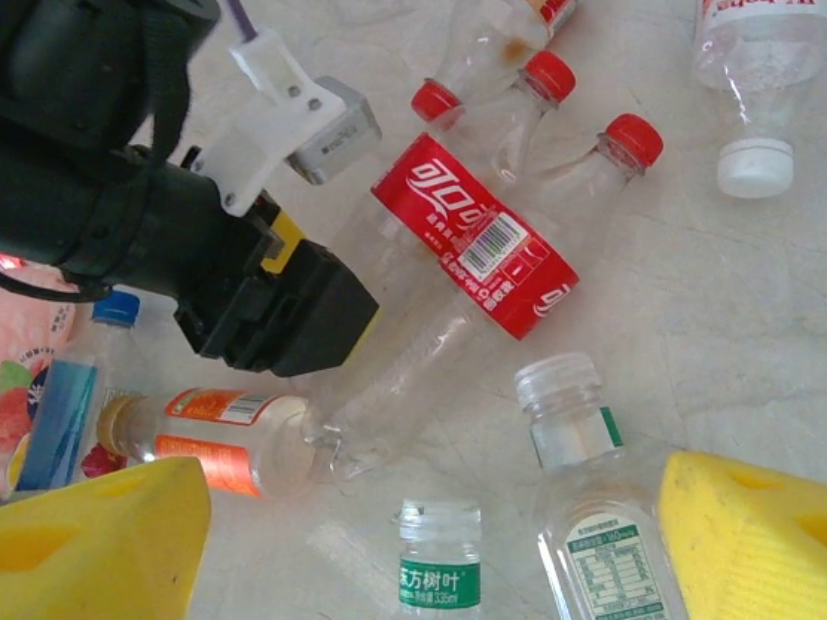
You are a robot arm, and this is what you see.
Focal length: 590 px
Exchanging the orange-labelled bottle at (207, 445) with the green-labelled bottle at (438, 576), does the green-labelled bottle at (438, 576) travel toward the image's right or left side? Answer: left
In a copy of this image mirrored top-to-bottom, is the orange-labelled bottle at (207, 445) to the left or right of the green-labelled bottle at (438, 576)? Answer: left
